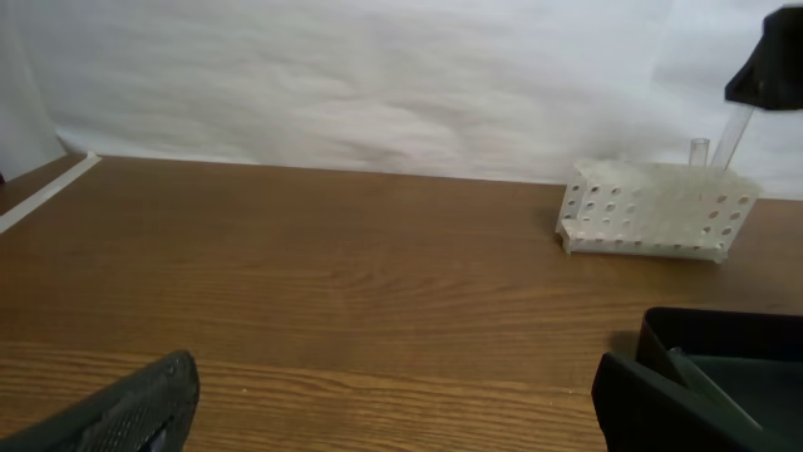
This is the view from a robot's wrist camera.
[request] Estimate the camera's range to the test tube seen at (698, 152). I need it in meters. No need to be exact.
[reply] 0.58 meters
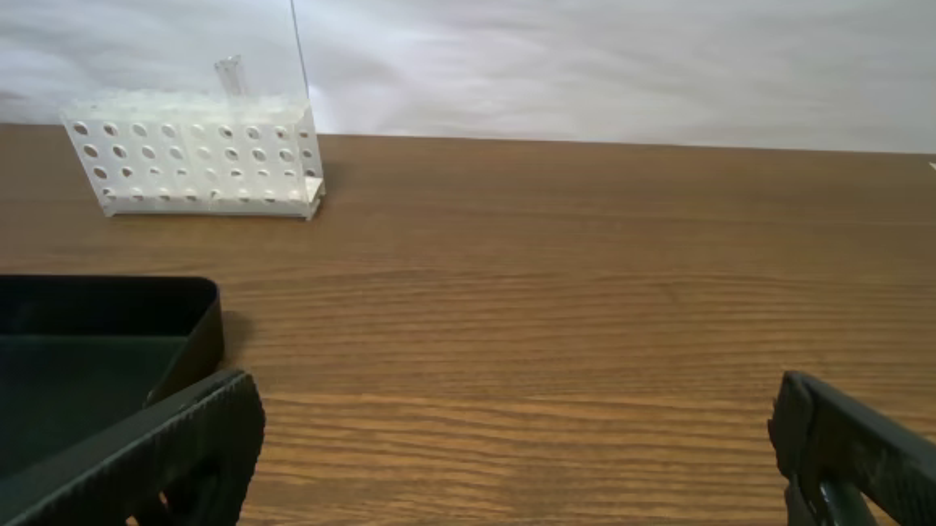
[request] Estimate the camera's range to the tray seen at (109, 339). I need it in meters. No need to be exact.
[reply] 0.33 meters
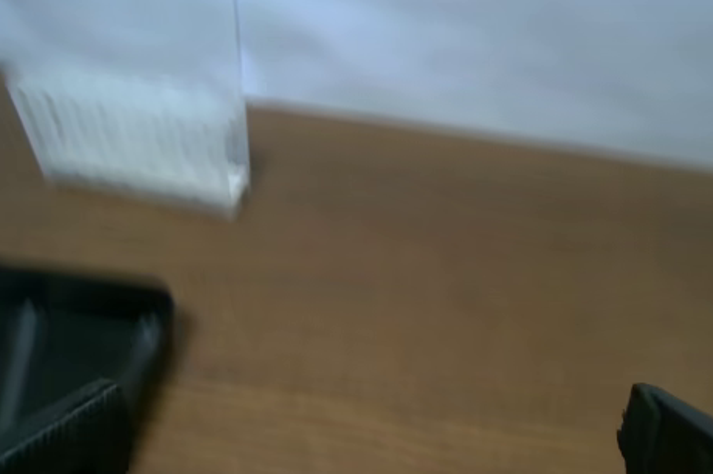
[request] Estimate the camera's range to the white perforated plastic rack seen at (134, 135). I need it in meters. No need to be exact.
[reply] 0.43 meters
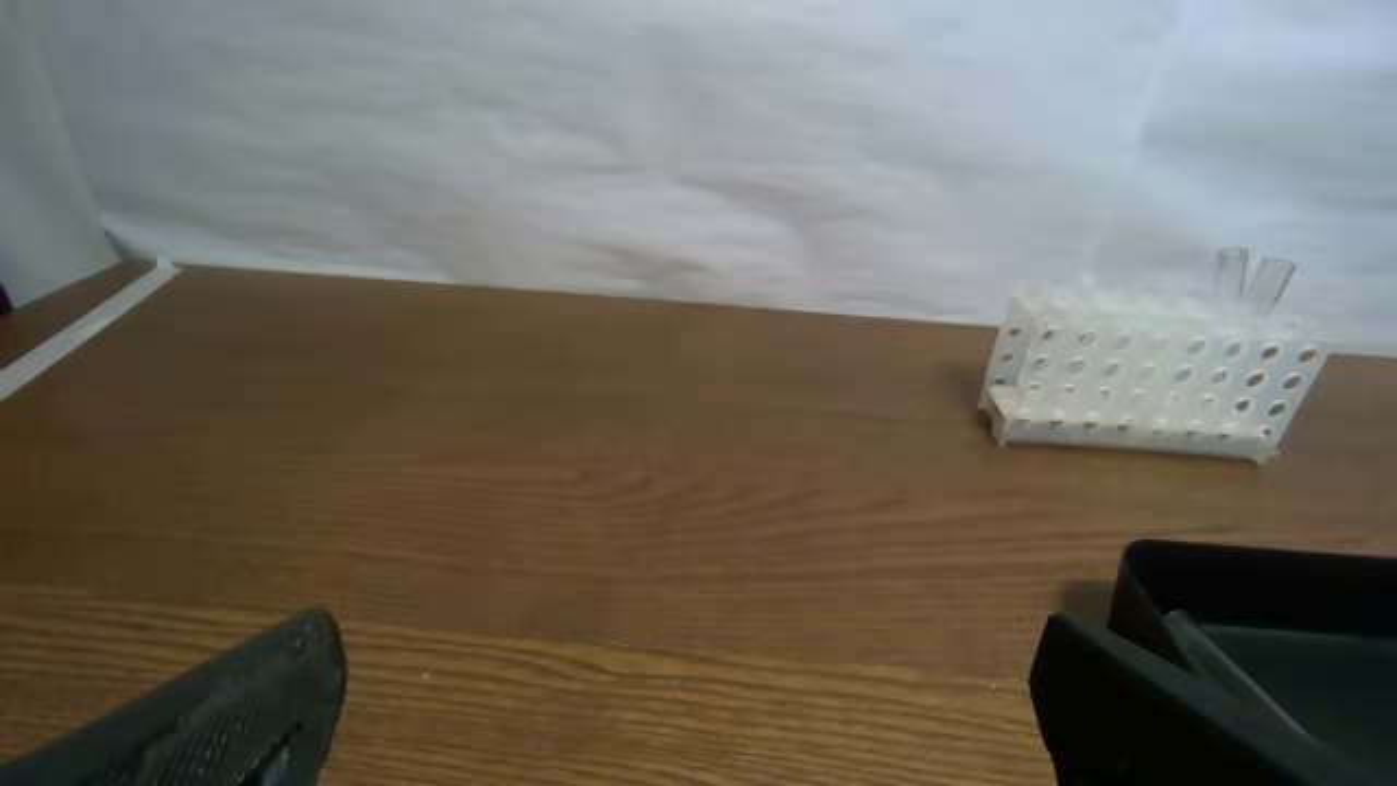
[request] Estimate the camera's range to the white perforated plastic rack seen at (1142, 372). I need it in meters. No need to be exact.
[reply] 0.44 meters
